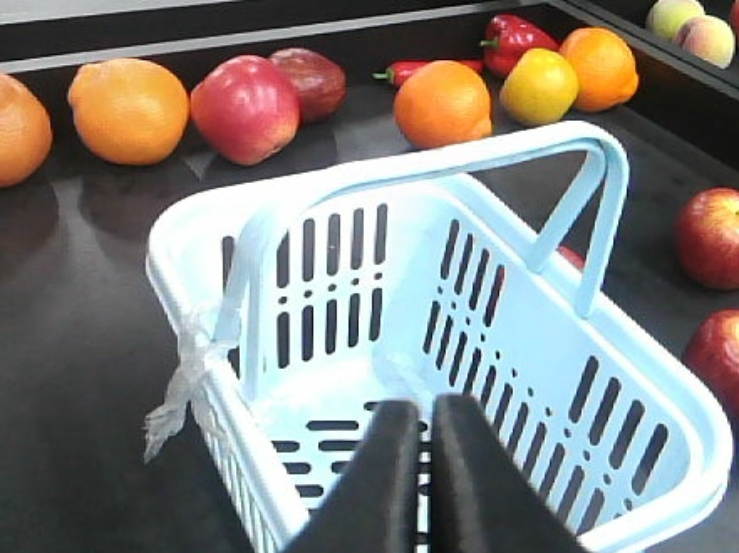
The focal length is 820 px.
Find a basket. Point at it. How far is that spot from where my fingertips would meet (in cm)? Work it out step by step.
Where the fingertips would meet: at (428, 449), depth ≈ 12.0 cm
Basket: at (332, 290), depth ≈ 52.0 cm
Forward = object depth - fingertip depth = 52.0 - 12.0 = 40.0 cm
Right of the fingertips ≈ -5.9 cm
Down from the fingertips ≈ 0.0 cm
Total distance = √(forward² + right² + down²) = √(40.0² + (-5.9)² + 0.0²) = 40.4 cm
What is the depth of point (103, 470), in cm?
47.4
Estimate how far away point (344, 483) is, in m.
0.090
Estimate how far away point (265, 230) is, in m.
0.298
